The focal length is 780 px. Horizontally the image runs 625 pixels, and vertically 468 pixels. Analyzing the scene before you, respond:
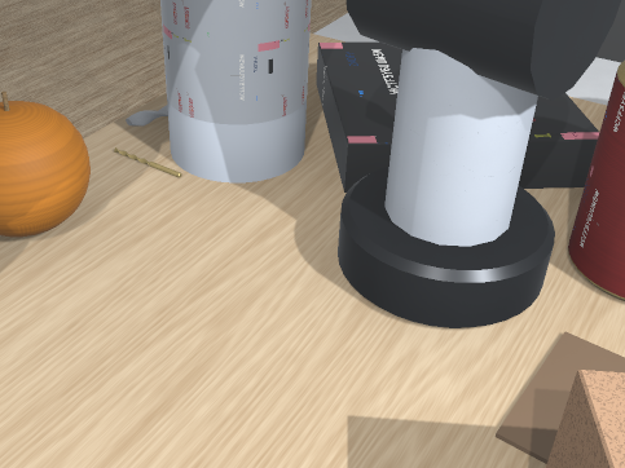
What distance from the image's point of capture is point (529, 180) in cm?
47.8

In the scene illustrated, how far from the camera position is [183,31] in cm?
42.7

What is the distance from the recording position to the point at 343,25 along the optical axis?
0.705 meters

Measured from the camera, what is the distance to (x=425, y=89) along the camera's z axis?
33.5cm

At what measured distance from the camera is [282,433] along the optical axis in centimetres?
31.9

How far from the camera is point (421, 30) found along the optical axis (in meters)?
0.315

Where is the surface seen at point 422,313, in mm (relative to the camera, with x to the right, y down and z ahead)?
(51, 37, 369)

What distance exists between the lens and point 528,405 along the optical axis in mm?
335

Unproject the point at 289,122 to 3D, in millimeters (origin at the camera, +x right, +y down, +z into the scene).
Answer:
(-14, -67, 467)

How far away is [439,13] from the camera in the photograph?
11.96 inches

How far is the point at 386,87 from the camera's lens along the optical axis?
51.5 centimetres

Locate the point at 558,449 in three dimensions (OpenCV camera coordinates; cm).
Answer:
(7.7, 6.8, 25.2)
